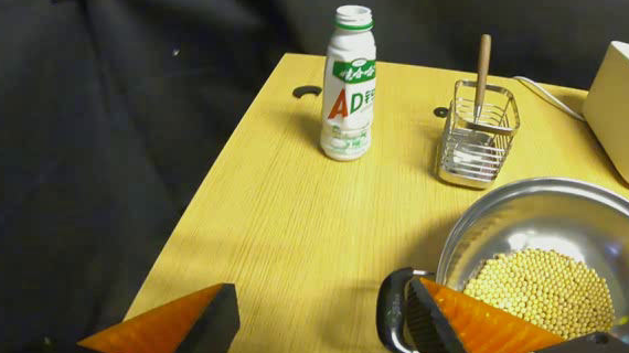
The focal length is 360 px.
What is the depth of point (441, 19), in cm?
68.2
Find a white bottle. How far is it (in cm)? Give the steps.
Location: (350, 98)
Edge pixels: (323, 81), (376, 84)
Size in the image = sqrt((376 - 323)^2 + (84 - 81)^2) = 53 px
Physical size ≈ 5.5 cm
Depth = focal length * physical size / size in the image = 360 * 5.5 / 53 = 37.4 cm
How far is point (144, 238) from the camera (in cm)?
68.3
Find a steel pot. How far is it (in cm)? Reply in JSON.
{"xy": [615, 236], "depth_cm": 27.8}
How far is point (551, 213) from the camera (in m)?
0.316
